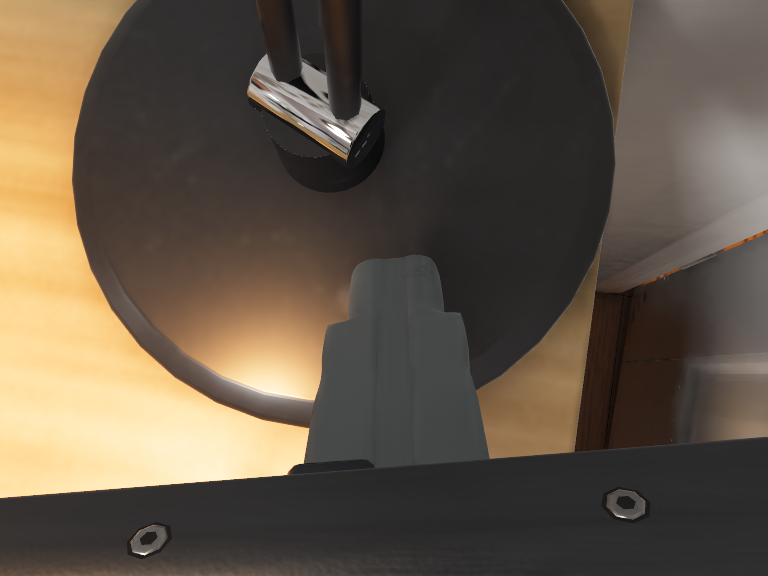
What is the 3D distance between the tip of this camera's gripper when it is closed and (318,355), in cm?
3.9

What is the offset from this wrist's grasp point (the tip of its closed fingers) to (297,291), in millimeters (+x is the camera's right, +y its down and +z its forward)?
(-29, 0, 28)

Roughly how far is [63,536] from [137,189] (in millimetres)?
146

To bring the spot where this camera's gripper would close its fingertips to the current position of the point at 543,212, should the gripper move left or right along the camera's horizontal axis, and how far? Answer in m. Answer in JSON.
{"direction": "right", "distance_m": 0.043}

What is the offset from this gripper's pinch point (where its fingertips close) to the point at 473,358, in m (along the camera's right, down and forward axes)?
(0.022, 0.019, 0.024)

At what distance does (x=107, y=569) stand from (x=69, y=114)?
19.8 cm

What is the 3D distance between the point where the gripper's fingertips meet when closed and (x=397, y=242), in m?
0.031

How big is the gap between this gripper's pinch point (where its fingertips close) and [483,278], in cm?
3.6

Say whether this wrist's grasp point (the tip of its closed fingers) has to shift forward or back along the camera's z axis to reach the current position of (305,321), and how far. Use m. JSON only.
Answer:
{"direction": "forward", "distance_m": 0.028}

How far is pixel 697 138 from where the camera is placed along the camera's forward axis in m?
0.371

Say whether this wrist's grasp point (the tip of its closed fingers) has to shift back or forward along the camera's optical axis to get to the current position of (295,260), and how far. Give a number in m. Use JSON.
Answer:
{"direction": "forward", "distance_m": 0.029}

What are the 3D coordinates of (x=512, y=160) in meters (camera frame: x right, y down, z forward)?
(0.038, -0.037, 0.193)

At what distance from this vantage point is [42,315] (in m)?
0.218

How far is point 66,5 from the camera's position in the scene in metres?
0.232

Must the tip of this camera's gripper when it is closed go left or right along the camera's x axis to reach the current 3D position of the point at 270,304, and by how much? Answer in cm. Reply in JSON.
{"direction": "left", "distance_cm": 3.7}

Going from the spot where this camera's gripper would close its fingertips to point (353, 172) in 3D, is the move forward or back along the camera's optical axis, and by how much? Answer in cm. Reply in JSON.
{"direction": "forward", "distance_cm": 2.0}

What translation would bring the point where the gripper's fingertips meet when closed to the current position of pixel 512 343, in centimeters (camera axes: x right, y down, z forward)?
(3.3, 1.5, 2.5)

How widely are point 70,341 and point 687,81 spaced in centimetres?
28.6

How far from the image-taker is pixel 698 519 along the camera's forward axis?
6.5 cm

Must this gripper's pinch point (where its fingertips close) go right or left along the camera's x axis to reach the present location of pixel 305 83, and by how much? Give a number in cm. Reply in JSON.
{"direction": "left", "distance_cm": 2.3}
